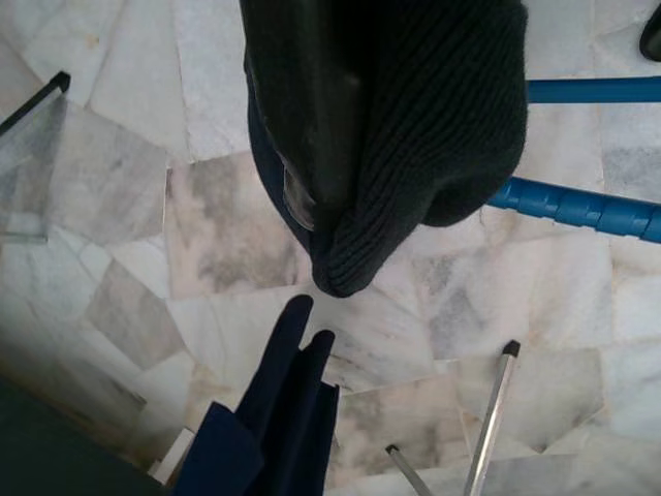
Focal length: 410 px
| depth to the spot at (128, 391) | 46.7 in |
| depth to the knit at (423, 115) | 2.3 in |
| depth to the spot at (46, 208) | 37.2 in |
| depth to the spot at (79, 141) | 33.3 in |
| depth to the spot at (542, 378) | 34.4 in |
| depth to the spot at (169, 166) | 32.5 in |
